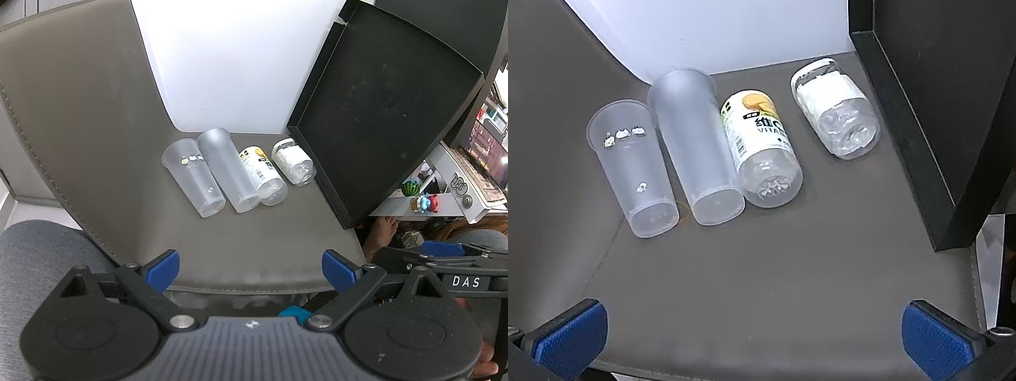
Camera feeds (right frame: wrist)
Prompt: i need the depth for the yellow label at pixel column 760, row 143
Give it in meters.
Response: 0.435 m.

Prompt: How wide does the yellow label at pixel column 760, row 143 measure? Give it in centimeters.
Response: 5.7 cm.

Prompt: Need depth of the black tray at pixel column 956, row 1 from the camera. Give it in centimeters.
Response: 32.1 cm.

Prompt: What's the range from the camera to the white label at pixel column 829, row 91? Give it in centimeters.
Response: 45.0 cm.

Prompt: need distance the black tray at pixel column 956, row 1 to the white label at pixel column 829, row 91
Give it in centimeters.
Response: 16.5 cm.

